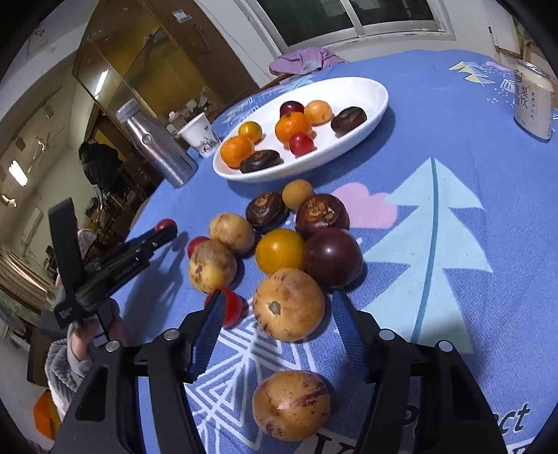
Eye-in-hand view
<question>What's the camera depth reading for the point at x=114, y=234 in millimetres? Return JSON.</question>
<answer>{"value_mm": 2690}</answer>
<question>Estimate the camera's range to the point at x=296, y=200. (in millimetres) Return JSON.</question>
<answer>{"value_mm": 183}</answer>
<question>Depth-wise, the point at x=281, y=326 or the point at x=422, y=207: which comes first? Return JSON.</question>
<answer>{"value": "point at x=281, y=326"}</answer>
<question>Can you measure the point at x=114, y=234 to the point at x=364, y=276 in millimetres? Return JSON.</question>
<answer>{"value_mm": 3737}</answer>
<question>The point at x=422, y=207 is how far from the point at x=296, y=200 in millimetres? Return JSON.</question>
<answer>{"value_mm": 105}</answer>
<question>i need the depth for the point at x=202, y=397
(in millimetres) Return JSON.</question>
<answer>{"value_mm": 129}</answer>
<question>Estimate depth: the point at x=364, y=276. (in millimetres) Return JSON.</question>
<answer>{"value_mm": 133}</answer>
<question>Checking: how far is the point at x=280, y=355 from my camera right now in millimetres? Return JSON.</question>
<answer>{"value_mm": 130}</answer>
